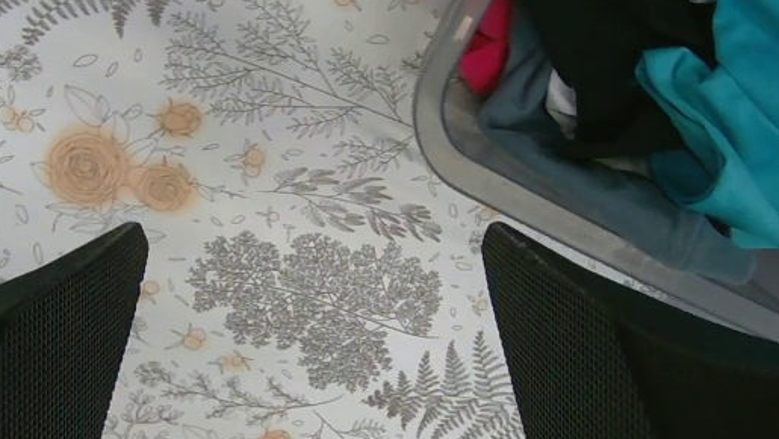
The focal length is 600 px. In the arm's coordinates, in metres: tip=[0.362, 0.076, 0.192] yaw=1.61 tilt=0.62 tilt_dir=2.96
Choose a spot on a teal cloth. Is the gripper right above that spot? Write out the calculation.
Teal cloth: pixel (735, 112)
Where the gripper would land: (266, 107)
Gap right in the picture ~ 0.198 m
Gap up in the picture ~ 0.009 m
Picture right, in the arm's axes = (cos(yaw), sin(yaw)) = (cos(1.61), sin(1.61)) = (-0.039, 0.999)
Picture up, in the arm's axes = (-sin(yaw), cos(yaw)) = (-0.999, -0.039)
Move = gap right * picture right + gap up * picture up = 0.198 * (-0.039, 0.999) + 0.009 * (-0.999, -0.039) = (-0.017, 0.197) m
Target = tip + move = (0.362, 0.076) + (-0.017, 0.197) = (0.345, 0.273) m
Distance to move = sqrt((-0.017)**2 + 0.197**2) = 0.198 m
Lined up (within 0.02 m)? 0.198 >= 0.02, so no
